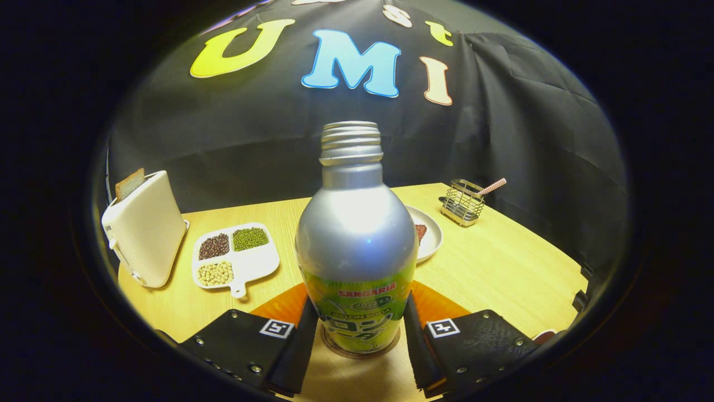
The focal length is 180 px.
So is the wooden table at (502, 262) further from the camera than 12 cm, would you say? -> yes
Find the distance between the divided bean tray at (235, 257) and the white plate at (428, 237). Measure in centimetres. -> 32.9 cm
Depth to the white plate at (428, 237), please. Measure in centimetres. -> 32.0 cm
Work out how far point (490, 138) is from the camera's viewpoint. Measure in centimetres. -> 67.5 cm
